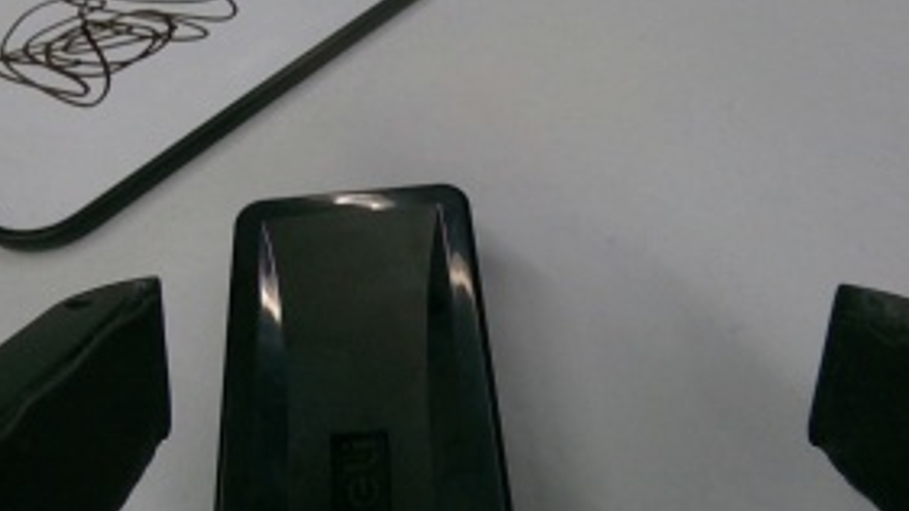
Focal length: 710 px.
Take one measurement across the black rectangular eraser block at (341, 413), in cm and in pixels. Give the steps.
Physical size ≈ 4.9 cm
Edge pixels: (224, 413), (496, 413)
Apparent size = 496 − 224 = 272 px
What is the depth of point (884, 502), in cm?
8.2
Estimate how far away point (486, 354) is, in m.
0.129
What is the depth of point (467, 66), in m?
0.203
